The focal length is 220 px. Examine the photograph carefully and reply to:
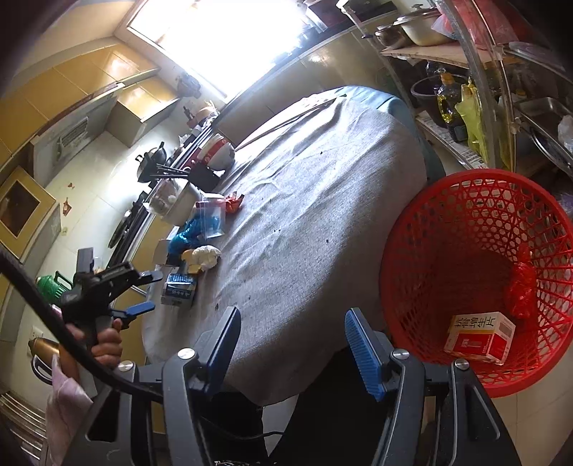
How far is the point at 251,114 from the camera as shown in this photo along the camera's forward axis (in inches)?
56.71

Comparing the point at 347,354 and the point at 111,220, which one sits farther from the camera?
the point at 111,220

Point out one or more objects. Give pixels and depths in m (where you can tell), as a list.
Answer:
- red-and-white carton (480, 337)
- red basket (476, 215): 0.210 m
- metal rack (501, 90)

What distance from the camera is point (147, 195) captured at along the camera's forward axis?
1.120m

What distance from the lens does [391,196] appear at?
0.202 metres

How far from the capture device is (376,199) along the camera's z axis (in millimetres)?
201

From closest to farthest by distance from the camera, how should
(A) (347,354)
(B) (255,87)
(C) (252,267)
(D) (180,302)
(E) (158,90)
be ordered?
1. (A) (347,354)
2. (C) (252,267)
3. (D) (180,302)
4. (B) (255,87)
5. (E) (158,90)

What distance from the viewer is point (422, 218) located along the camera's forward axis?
225 mm

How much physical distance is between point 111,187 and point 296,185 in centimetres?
164.5

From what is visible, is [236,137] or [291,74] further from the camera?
[236,137]

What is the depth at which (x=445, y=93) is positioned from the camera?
1.498 feet

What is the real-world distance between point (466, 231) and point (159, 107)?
223.3 cm

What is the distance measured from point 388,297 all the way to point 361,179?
12.5 cm

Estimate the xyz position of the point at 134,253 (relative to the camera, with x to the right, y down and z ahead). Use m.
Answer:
(-0.653, 0.006, 0.752)

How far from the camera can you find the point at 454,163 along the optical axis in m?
0.766

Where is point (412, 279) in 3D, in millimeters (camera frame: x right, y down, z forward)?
(146, 33, 234)

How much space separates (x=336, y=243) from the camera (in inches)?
7.94

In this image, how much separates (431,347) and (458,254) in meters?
0.160
